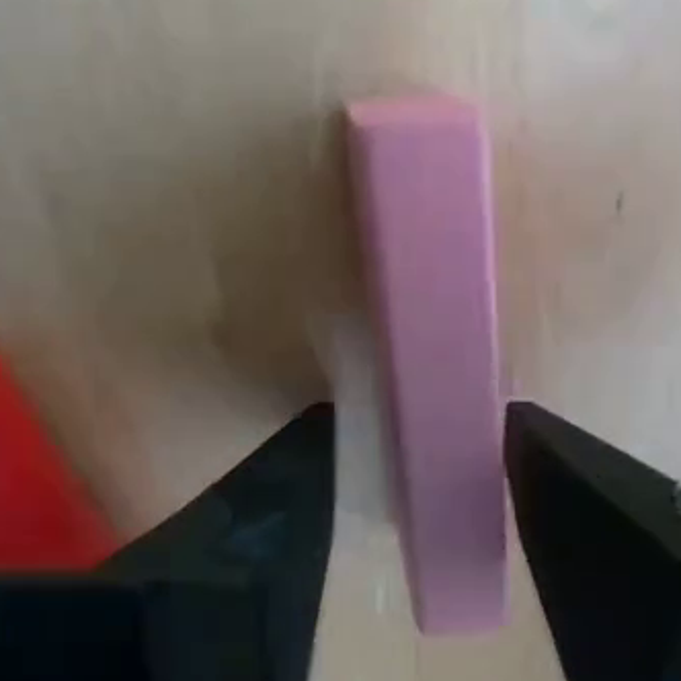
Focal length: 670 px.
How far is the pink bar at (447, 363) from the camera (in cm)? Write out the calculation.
Physical size ≈ 1.5 cm
Opposite edges: (383, 370), (497, 359)
Size in pixels = √((497 - 383)² + (370 - 359)²) = 115 px
Distance from the camera = focal length × physical size / size in pixels = 670 × 1.5 / 115 = 8.7 cm
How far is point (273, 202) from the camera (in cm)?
9.4
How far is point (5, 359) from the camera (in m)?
0.101
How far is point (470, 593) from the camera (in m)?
0.098
